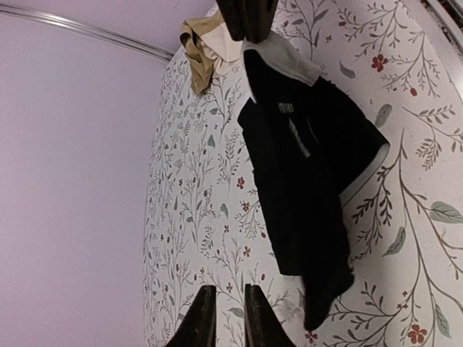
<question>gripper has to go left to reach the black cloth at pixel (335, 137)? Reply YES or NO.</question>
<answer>NO</answer>
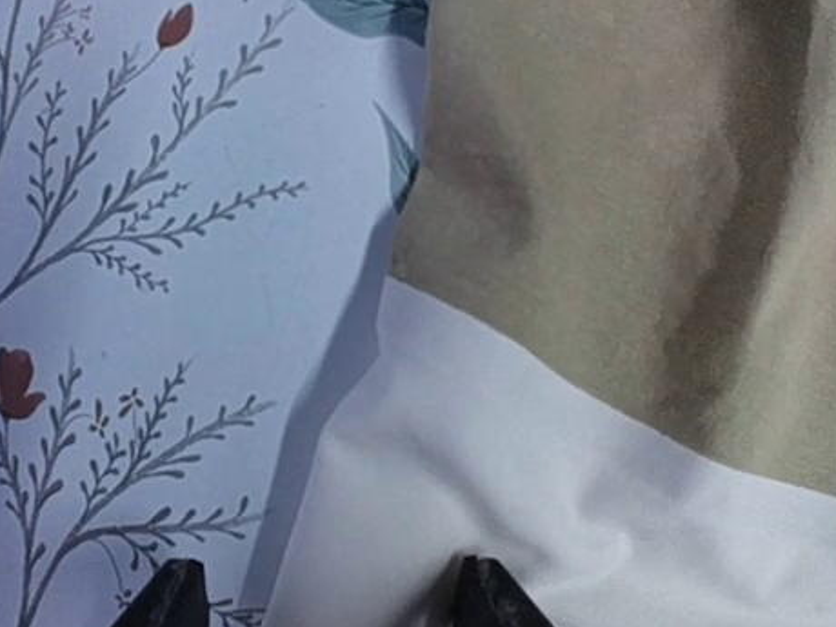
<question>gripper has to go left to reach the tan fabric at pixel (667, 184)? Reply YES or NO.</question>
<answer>NO</answer>
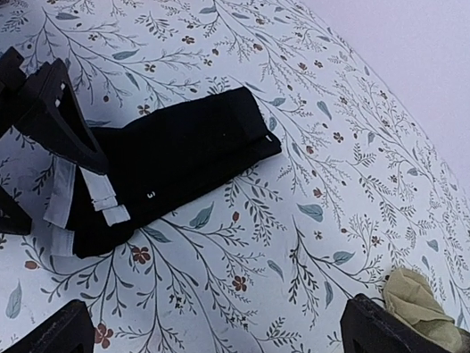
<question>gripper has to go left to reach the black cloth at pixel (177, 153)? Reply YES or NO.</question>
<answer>YES</answer>
